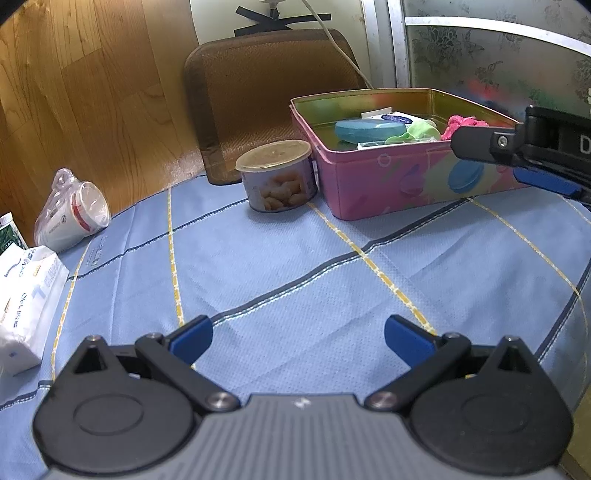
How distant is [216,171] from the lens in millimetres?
415

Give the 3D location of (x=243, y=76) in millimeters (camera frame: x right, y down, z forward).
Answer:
(-107, -315, 418)

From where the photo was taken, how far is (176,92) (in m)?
0.404

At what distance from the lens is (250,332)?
17.7cm

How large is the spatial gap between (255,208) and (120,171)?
33.3cm

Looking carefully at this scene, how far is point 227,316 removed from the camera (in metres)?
0.189

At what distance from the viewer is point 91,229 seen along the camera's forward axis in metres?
0.340

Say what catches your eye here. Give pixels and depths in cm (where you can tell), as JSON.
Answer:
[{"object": "tissue pack", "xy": [26, 303]}, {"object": "blue case", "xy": [369, 129], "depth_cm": 31.2}, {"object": "wrapped cup", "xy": [74, 218], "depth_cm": 31.8}, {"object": "pink tin box", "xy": [406, 185], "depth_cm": 23.2}, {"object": "pink fluffy cloth", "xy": [462, 124]}, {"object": "round snack can", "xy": [277, 181], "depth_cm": 26.3}]

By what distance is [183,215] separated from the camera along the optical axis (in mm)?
327

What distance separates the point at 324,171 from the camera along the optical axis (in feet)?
0.811

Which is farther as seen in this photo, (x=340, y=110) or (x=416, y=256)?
(x=340, y=110)

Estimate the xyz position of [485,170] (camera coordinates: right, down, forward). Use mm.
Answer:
(191, -83, 229)

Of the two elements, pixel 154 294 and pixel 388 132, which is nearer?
pixel 154 294

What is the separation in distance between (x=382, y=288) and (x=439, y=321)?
0.048m

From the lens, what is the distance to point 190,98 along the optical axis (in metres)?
0.416

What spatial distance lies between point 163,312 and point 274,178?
0.527ft

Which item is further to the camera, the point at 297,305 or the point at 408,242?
the point at 408,242

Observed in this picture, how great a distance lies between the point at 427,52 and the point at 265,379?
2.247 ft
